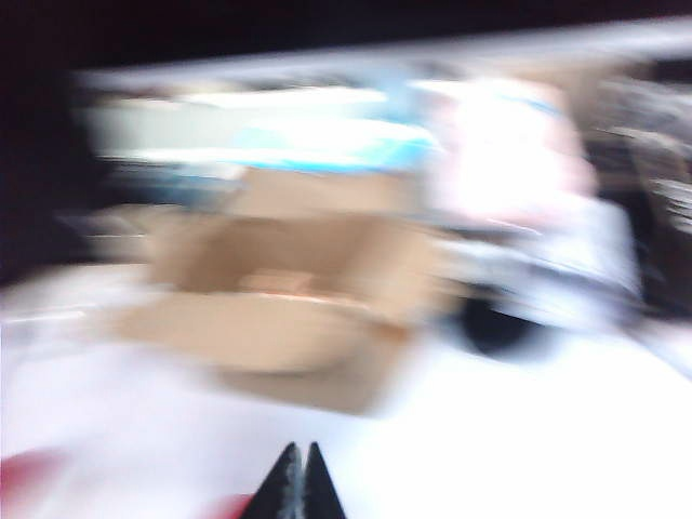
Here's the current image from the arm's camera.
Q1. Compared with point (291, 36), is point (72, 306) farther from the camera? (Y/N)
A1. Y

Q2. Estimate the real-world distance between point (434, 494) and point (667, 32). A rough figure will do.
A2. 42 centimetres

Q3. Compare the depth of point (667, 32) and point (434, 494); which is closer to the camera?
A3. point (434, 494)

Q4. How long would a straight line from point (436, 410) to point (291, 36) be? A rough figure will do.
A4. 38 centimetres

